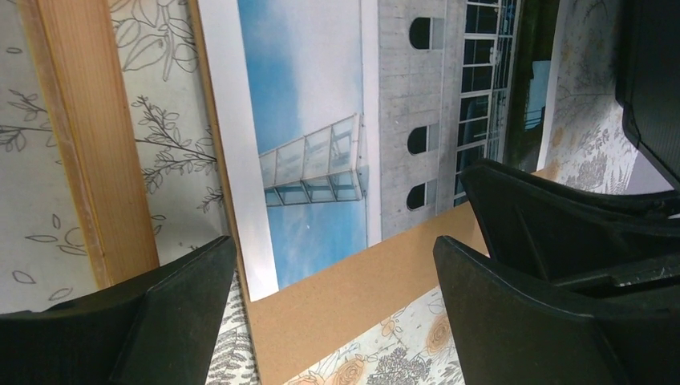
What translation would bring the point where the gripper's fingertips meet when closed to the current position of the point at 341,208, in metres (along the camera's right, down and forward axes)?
(0.002, -0.012, 0.037)

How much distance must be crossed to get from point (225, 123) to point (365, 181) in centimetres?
8.3

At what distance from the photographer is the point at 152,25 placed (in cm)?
11.6

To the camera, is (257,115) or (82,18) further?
(257,115)

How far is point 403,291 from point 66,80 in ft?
0.71

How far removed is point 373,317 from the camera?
230 millimetres

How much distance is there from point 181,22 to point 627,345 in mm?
148

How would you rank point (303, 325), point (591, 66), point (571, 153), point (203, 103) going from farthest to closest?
1. point (571, 153)
2. point (591, 66)
3. point (303, 325)
4. point (203, 103)

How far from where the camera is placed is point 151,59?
0.12 metres

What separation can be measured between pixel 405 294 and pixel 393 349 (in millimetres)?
50

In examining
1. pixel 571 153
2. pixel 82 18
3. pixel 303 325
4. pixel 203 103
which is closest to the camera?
pixel 82 18

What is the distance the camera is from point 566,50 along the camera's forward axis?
31.0cm

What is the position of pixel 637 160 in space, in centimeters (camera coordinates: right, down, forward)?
(49.5, -6.1, 56.9)

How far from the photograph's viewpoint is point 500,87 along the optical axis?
252 millimetres

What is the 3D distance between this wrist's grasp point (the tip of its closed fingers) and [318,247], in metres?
0.04

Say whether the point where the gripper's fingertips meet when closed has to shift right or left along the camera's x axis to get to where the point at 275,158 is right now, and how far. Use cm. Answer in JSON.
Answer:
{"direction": "left", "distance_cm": 2.7}

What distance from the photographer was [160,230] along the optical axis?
135mm

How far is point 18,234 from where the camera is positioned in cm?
10.9

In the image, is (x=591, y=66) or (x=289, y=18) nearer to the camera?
(x=289, y=18)

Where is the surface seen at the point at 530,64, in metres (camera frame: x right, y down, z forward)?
(0.148, -0.104, 0.269)

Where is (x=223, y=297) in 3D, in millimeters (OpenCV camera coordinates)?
(-45, 39, 132)

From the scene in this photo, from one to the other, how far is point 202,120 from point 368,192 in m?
0.10

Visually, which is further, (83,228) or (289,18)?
(289,18)

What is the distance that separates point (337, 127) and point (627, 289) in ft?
0.55

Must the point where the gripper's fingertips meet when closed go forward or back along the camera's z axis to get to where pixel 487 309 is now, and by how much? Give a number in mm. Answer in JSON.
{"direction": "back", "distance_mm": 52}

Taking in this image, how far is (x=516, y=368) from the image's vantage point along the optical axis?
8.1 centimetres

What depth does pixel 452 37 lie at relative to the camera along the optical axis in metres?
0.20
